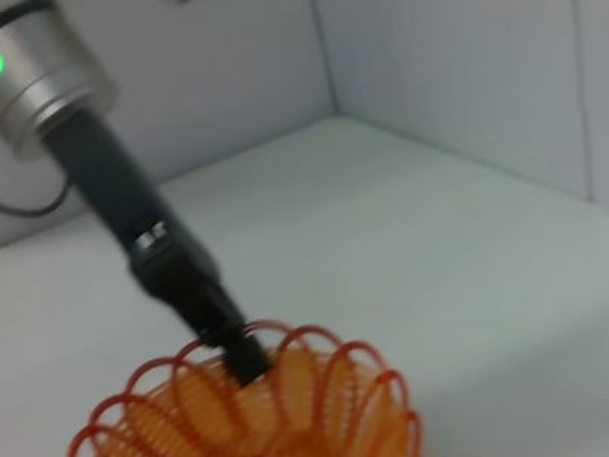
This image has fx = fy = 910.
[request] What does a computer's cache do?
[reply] It keeps frequently used data close at hand so it can be accessed faster.
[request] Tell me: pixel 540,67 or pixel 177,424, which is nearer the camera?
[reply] Pixel 177,424
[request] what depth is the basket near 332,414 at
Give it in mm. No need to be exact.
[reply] Approx. 434 millimetres
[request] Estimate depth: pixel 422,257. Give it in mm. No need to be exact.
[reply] Approx. 639 millimetres
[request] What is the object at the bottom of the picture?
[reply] An orange basket
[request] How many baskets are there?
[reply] Just one
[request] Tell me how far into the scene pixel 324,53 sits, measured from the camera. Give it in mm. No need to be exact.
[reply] Approx. 961 millimetres
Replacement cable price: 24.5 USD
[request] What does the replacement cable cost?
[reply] 24.5 USD
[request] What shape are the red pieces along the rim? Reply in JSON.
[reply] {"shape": "loops"}
